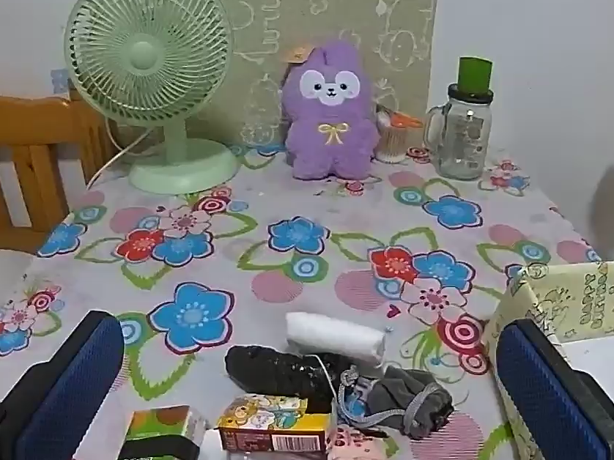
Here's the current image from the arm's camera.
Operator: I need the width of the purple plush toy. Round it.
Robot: Roughly 13 cm
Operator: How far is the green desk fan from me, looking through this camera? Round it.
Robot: Roughly 49 cm
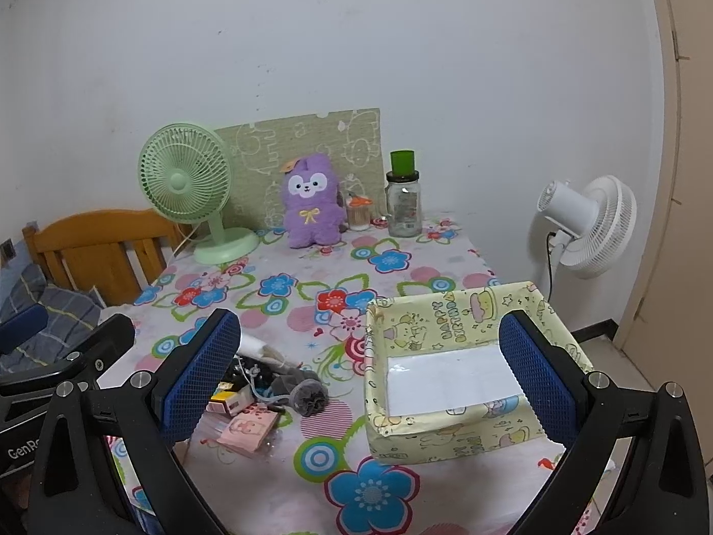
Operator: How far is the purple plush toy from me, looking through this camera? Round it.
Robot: Roughly 68 cm
